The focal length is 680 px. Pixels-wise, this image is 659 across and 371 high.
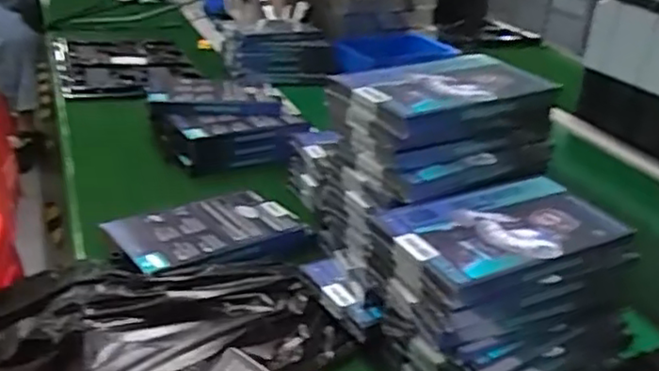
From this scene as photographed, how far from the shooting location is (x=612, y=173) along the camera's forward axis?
1.020 m

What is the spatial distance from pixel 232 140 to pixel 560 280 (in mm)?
457

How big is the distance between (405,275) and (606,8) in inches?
30.11

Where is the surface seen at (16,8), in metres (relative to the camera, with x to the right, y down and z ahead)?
(-1.167, -0.658, 2.516)

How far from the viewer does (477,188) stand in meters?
0.508

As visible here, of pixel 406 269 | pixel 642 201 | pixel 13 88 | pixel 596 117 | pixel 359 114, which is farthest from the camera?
pixel 13 88

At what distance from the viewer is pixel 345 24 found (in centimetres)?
121.2

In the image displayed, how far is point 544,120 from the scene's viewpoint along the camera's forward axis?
21.98 inches

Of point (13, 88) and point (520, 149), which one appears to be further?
point (13, 88)

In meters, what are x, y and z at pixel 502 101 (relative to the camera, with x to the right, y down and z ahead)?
(0.131, -0.064, 0.513)

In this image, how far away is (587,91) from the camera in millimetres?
1103

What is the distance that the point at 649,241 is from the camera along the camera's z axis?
3.283ft

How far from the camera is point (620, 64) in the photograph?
1098 mm

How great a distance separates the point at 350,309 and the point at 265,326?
0.072 meters

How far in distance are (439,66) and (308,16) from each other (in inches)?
26.69

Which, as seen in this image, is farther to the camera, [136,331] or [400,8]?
[400,8]

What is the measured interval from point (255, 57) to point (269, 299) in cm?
61.8

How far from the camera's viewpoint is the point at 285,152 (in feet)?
2.732

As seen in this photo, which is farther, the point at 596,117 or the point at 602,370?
the point at 596,117

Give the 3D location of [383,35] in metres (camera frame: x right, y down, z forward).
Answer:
(0.099, -0.274, 1.231)

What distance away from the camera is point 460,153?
0.520 meters

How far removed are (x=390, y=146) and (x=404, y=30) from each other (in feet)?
2.609

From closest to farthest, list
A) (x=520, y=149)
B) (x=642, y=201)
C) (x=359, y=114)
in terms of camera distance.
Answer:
1. (x=359, y=114)
2. (x=520, y=149)
3. (x=642, y=201)
